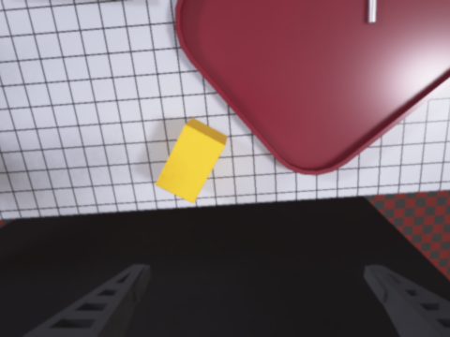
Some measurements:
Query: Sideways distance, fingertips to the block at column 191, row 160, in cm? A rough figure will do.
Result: Left by 4 cm
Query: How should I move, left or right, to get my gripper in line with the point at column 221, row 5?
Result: Left
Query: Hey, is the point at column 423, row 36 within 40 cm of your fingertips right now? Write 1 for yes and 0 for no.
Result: 1
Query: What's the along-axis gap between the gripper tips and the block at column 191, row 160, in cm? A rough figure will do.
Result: 14 cm
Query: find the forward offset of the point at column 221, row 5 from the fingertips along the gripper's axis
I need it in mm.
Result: 178 mm
